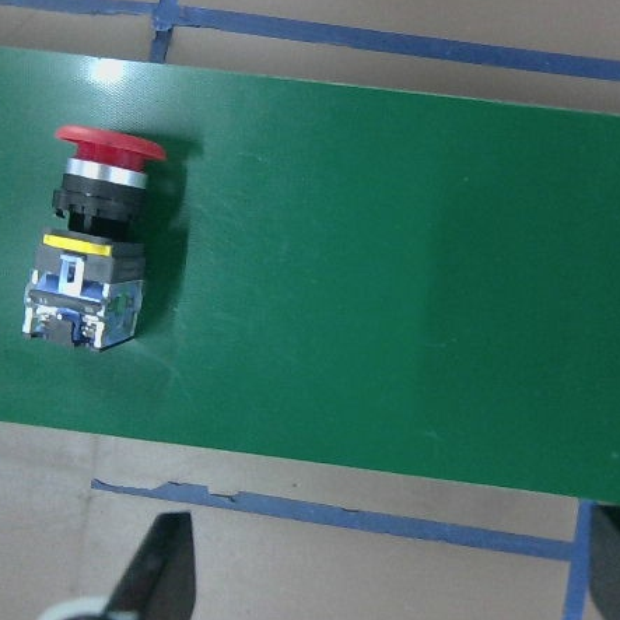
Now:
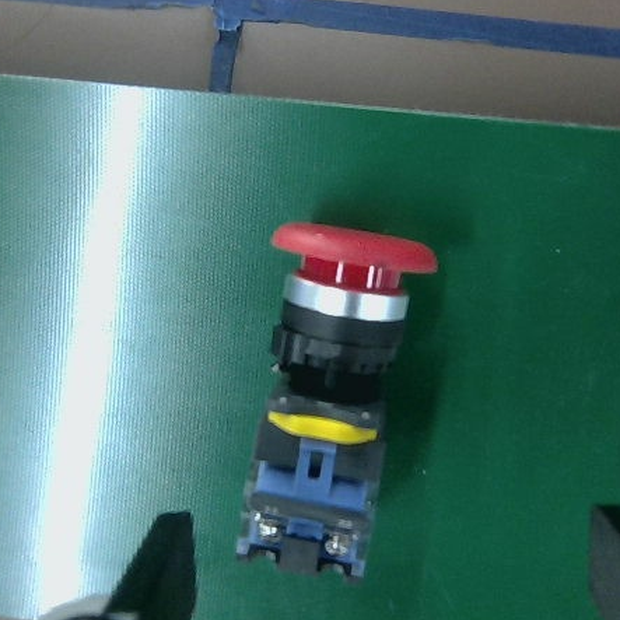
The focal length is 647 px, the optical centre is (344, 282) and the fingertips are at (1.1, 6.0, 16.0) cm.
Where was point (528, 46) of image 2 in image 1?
[377, 49]
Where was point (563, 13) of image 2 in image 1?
[401, 26]
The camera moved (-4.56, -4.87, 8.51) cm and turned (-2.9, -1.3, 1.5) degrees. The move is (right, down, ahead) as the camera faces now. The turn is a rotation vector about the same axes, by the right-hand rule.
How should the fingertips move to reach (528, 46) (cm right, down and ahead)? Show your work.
Match in image 1: (377, 49)
Lens distortion: small
Without the rotation = (377, 49) rotated by (2.9, 1.3, -1.5) degrees = (386, 10)
Shift in x = 386 - 528 = -142 px
Pixels from centre = 386 - 344 = 42 px
Depth = (focal length * move right - pixels from centre * move ahead) / shift = (647 * (-4.56) - 42 * 8.51) / (-142) = (-2950.32 - 357.42) / (-142) = -3307.74 / (-142) = 23.3 cm
Right of the camera = (x - centre x) * depth / focal length = (528 - 344) * 23.3 / 647 = 6.6 cm
Down from the camera = (y - centre y) * depth / focal length = (46 - 282) * 23.3 / 647 = -8.5 cm
Offset = (right, down, depth) - fingertips = (6.6, -8.5, 23.3) - (1.1, 6.0, 16.0) = (5.5, -14.5, 7.3) cm
Between the fingers? no
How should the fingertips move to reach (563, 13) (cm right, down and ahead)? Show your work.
Match in image 1: (401, 26)
Lens distortion: small
Without the rotation = (401, 26) rotated by (2.9, 1.3, -1.5) degrees = (410, -15)
Shift in x = 410 - 563 = -153 px
Pixels from centre = 410 - 344 = 66 px
Depth = (focal length * move right - pixels from centre * move ahead) / shift = (647 * (-4.56) - 66 * 8.51) / (-153) = (-2950.32 - 561.66) / (-153) = -3511.98 / (-153) = 23.0 cm
Right of the camera = (x - centre x) * depth / focal length = (563 - 344) * 23.0 / 647 = 7.8 cm
Down from the camera = (y - centre y) * depth / focal length = (13 - 282) * 23.0 / 647 = -9.6 cm
Offset = (right, down, depth) - fingertips = (7.8, -9.6, 23.0) - (1.1, 6.0, 16.0) = (6.7, -15.6, 7.0) cm
Between the fingers? no
